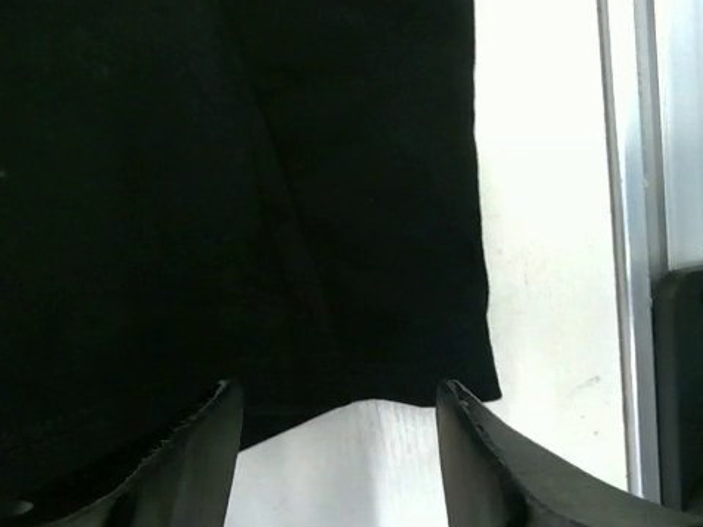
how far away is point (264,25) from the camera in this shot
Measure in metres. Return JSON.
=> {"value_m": 0.169}
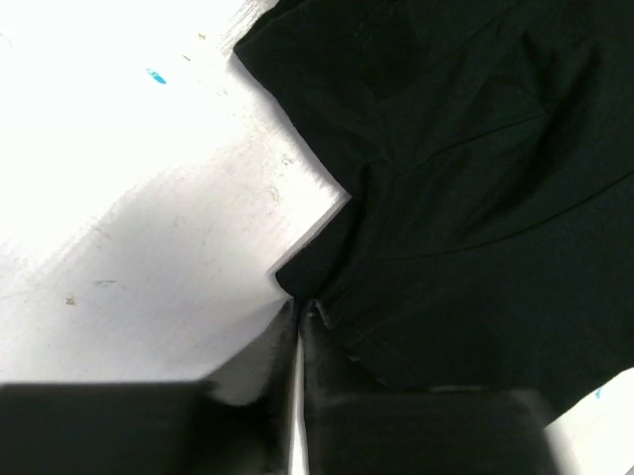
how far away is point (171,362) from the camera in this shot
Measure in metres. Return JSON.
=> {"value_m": 0.145}
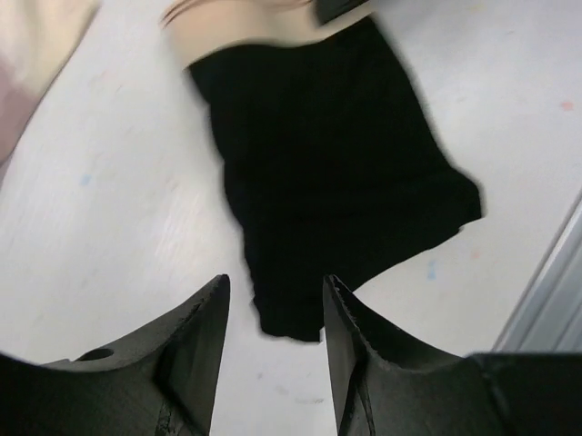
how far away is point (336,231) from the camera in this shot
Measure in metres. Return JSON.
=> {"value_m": 0.257}
